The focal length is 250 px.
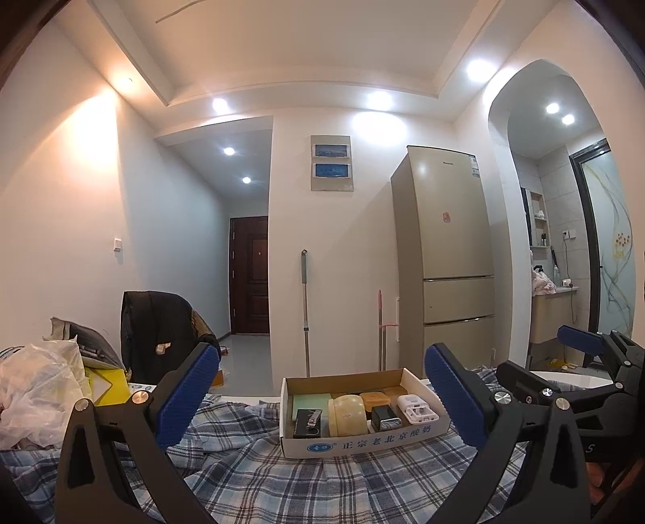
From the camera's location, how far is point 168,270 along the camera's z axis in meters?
2.307

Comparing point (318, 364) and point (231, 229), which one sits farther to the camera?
point (231, 229)

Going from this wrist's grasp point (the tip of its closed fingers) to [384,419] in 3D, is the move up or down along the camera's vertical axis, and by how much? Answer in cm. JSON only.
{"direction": "down", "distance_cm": 15.0}

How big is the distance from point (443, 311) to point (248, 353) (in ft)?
8.619

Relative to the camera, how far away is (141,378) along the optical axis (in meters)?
1.081

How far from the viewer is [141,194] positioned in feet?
5.731

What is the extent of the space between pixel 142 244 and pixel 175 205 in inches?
30.15

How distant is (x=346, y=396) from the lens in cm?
30.0

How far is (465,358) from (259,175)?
324.2 centimetres

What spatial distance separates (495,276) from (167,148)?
3.342 meters

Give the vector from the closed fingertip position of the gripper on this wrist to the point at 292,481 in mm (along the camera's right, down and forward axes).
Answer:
(-34, 203, 75)

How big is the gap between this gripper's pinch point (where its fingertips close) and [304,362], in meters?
1.686

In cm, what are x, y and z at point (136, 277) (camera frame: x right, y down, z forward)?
(-163.2, 4.3, 173.3)

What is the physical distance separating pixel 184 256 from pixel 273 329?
174.6 centimetres

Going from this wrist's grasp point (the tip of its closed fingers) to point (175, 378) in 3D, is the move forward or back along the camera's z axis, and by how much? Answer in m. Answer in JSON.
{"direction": "back", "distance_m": 0.053}

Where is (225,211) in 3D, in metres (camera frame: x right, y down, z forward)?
(-1.727, -1.074, 4.089)

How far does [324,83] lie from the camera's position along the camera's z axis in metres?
1.519

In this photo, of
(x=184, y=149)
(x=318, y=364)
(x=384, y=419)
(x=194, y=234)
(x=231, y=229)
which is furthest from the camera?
(x=231, y=229)

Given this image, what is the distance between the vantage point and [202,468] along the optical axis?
193 mm

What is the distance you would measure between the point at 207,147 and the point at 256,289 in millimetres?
2575

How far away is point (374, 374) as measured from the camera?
0.445m

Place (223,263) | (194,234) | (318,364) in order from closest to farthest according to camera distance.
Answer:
1. (318,364)
2. (194,234)
3. (223,263)

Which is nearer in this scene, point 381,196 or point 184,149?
point 381,196

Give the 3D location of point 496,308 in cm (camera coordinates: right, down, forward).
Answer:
(130.6, 27.0, 151.7)

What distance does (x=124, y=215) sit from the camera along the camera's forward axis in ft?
5.043

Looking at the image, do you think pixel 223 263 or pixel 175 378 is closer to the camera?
pixel 175 378

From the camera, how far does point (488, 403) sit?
0.207 ft
